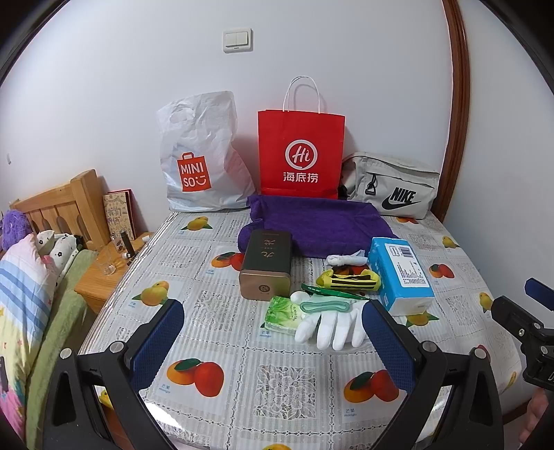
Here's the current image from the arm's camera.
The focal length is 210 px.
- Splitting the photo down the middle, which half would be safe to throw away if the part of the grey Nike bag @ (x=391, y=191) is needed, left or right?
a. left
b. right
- a. left
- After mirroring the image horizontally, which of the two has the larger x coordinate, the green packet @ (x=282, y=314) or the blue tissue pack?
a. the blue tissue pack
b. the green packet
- b. the green packet
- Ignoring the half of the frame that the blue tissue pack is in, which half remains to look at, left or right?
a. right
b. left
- b. left
